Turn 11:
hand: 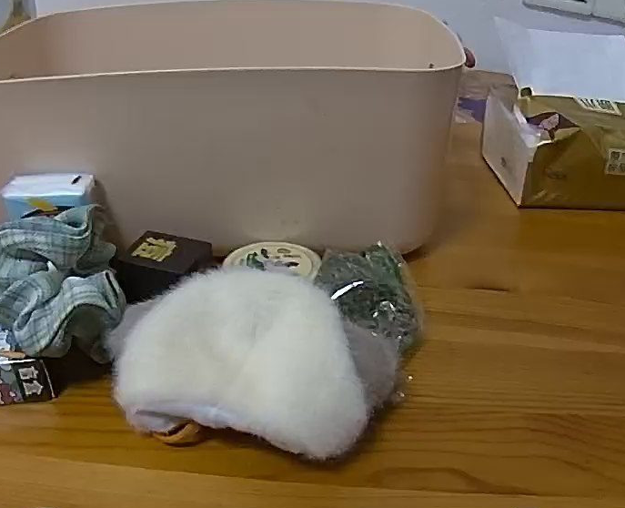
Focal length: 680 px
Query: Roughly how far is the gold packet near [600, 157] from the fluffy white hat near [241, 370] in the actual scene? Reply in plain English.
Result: Measured point to point, the gold packet near [600, 157] and the fluffy white hat near [241, 370] are 320 mm apart.
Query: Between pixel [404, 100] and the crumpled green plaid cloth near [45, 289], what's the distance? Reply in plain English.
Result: Measured in 3D, the distance from pixel [404, 100] to the crumpled green plaid cloth near [45, 289] is 190 mm.
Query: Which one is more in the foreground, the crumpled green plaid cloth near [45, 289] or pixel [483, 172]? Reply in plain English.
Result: Between pixel [483, 172] and the crumpled green plaid cloth near [45, 289], the nearer to the camera turns out to be the crumpled green plaid cloth near [45, 289].
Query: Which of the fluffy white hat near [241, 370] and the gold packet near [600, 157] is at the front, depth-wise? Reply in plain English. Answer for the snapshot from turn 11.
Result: Of the fluffy white hat near [241, 370] and the gold packet near [600, 157], the lower depth value goes to the fluffy white hat.
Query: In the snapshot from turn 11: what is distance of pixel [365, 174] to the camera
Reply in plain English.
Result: The depth at pixel [365, 174] is 353 mm.
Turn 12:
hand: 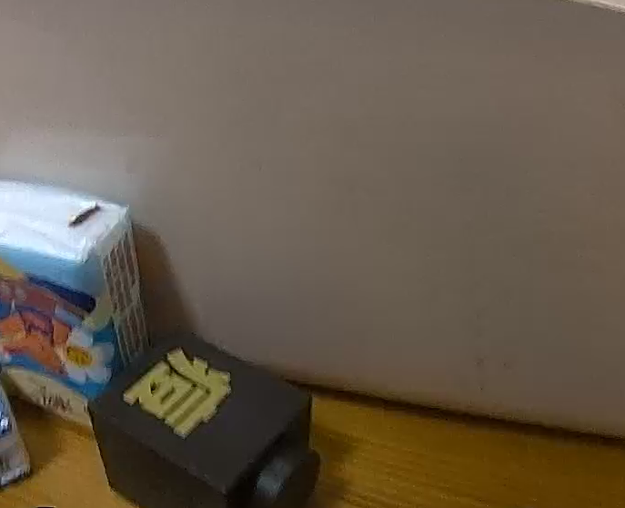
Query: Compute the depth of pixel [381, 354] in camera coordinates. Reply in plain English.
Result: The distance between the camera and pixel [381, 354] comes out to 164 mm.
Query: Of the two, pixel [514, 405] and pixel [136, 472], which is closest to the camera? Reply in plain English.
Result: Pixel [514, 405] and pixel [136, 472] differ in depth, and the closer of them is pixel [136, 472].
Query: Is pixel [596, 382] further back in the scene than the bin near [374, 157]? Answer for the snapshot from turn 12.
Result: Yes
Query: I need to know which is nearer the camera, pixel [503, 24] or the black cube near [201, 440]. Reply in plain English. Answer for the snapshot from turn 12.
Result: For pixel [503, 24] versus the black cube near [201, 440], closer to the camera is pixel [503, 24].
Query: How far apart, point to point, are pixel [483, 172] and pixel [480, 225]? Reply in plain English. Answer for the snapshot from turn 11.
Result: distance from pixel [483, 172] to pixel [480, 225] is roughly 86 mm
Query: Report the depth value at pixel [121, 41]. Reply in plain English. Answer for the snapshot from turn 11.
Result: The distance from the camera to pixel [121, 41] is 500 mm.
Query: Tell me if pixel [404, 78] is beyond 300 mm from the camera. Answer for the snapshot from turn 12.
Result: No
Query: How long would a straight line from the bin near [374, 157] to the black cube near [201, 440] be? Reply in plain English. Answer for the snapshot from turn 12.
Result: Between the bin near [374, 157] and the black cube near [201, 440], the distance is 66 mm.
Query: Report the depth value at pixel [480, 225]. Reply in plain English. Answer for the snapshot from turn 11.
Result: Pixel [480, 225] sits 442 mm from the camera.
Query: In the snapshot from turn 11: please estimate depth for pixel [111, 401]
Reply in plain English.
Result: Pixel [111, 401] sits 289 mm from the camera.
